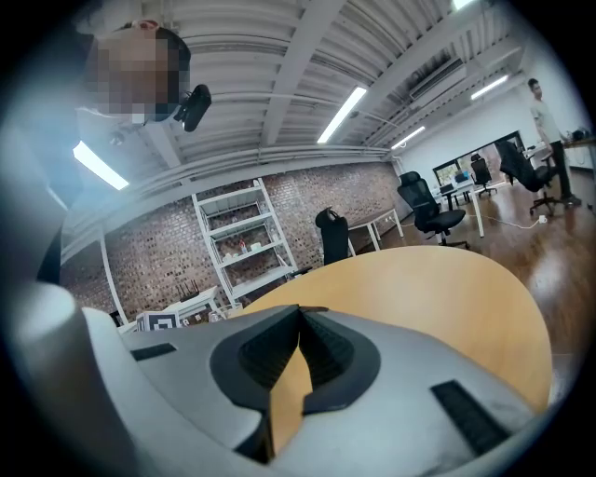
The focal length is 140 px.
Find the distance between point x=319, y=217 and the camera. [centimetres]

~129.5 cm

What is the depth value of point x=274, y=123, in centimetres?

~177.1 cm

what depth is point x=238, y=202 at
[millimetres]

~2133 mm

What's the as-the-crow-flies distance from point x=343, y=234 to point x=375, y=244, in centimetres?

~183.8 cm

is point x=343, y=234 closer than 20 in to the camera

No

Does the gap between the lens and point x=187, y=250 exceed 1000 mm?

Yes

